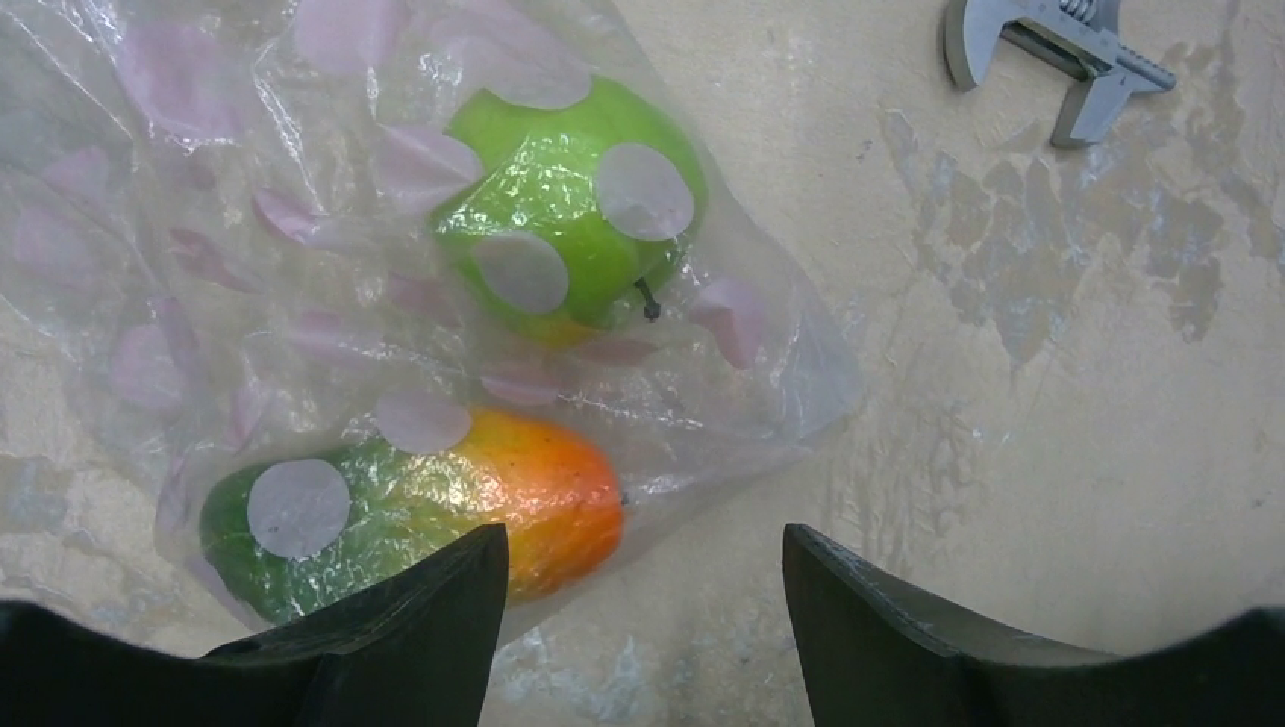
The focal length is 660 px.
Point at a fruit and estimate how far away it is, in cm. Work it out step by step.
Location: (523, 477)
Opposite edges: (201, 531), (619, 494)
Span in pixels = sqrt((619 - 201)^2 + (531 - 494)^2) = 420 px
True span ≈ 11.5 cm
Distance from the camera = focal length * true span / span in pixels = 660 * 11.5 / 420 = 18.1 cm
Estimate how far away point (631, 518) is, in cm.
24.1
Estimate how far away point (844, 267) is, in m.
0.253
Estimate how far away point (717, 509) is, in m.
0.246
